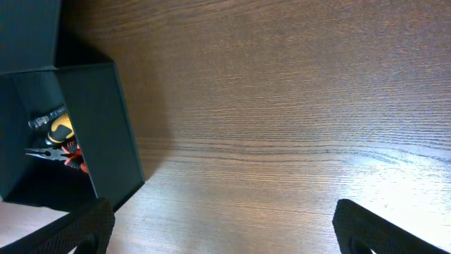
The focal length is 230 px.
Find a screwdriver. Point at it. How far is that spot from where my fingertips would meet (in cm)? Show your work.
Where the fingertips would meet: at (222, 210), depth ≈ 9.5 cm
Screwdriver: at (61, 132), depth ≈ 32.3 cm
Ahead = object depth - fingertip depth = 32.3 - 9.5 = 22.8 cm
Right of the fingertips ≈ -23.0 cm
Down from the fingertips ≈ -2.5 cm
Distance = sqrt(ahead^2 + right^2 + down^2) = sqrt(22.8^2 + (-23.0)^2 + (-2.5)^2) = 32.5 cm
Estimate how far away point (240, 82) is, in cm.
25.5
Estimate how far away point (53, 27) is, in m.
0.219
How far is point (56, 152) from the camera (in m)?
0.345
